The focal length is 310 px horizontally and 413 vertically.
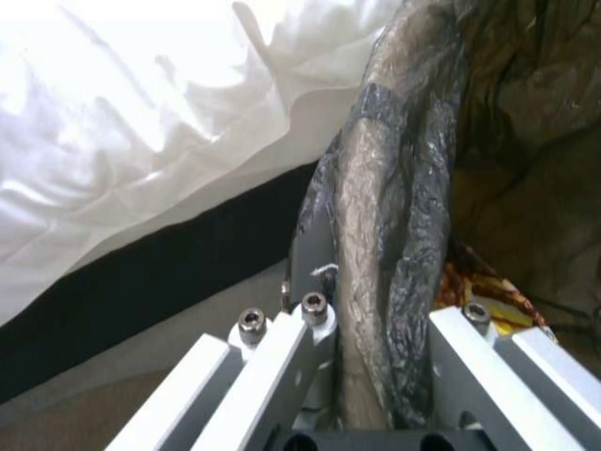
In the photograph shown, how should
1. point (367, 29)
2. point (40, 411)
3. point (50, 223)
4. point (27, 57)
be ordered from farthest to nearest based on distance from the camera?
point (40, 411) > point (367, 29) > point (50, 223) > point (27, 57)

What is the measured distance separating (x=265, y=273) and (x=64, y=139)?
298 millimetres

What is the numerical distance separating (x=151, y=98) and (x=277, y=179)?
0.592 ft

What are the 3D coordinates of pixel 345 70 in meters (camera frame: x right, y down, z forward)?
(0.046, -0.118, 0.304)

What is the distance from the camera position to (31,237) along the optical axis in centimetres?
25.1

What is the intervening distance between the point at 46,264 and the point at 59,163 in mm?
81

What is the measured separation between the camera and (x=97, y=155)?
0.24m

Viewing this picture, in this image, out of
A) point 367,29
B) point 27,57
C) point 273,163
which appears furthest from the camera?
point 273,163

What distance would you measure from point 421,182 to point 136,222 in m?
0.27

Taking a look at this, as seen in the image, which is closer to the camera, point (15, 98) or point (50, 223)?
point (15, 98)

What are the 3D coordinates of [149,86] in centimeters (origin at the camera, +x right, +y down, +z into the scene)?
(-12.0, -8.5, 24.2)

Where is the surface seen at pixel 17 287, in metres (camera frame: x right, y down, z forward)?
(-0.249, 0.039, 0.267)

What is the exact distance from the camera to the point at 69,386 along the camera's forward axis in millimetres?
483

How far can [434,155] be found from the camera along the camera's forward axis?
0.432 feet

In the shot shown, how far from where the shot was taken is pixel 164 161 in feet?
0.88

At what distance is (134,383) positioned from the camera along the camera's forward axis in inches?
20.62

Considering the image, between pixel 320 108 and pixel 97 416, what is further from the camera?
pixel 97 416

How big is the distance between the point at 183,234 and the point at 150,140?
0.14 metres

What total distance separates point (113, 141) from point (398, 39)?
224 millimetres

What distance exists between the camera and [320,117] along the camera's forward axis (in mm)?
336

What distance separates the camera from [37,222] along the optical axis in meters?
0.25

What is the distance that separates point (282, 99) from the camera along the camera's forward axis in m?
0.30
